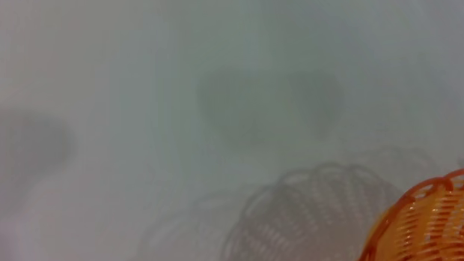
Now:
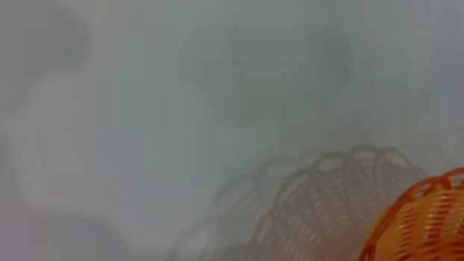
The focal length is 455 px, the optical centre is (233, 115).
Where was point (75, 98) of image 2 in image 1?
[121, 191]
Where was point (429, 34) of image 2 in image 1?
[404, 60]
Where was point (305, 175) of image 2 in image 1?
[319, 210]
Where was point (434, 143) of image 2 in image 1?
[430, 155]
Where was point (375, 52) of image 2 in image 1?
[358, 89]
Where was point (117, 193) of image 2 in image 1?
[167, 260]
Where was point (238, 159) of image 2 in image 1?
[259, 209]
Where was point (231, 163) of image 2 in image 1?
[254, 215]
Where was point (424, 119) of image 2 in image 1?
[416, 136]
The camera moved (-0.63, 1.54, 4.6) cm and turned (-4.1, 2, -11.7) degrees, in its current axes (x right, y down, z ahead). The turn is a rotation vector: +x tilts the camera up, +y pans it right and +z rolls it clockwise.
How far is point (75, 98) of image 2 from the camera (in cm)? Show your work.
In image 1: (121, 191)
Lens distortion: small
Without the rotation = (121, 191) rotated by (4.1, -2, 11.7) degrees = (95, 133)
Shift in y = 133 - 98 = 35 px
Pixels from centre = 133 - 115 = 18 px
Depth = (focal length * move down - pixels from centre * move ahead) / shift = (455 * 1.54 - 18 * 4.6) / 35 = (700.7 - 82.8) / 35 = 617.9 / 35 = 17.7 cm
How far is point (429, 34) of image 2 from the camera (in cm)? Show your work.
In image 1: (404, 60)
Lens distortion: small
Without the rotation = (404, 60) rotated by (4.1, -2, 11.7) degrees = (398, 62)
Shift in x = 398 - 429 = -31 px
Pixels from centre = 398 - 233 = 165 px
Depth = (focal length * move right - pixels from centre * move ahead) / shift = (455 * (-0.63) - 165 * 4.6) / (-31) = (-286.65 - 759) / (-31) = -1045.65 / (-31) = 33.7 cm
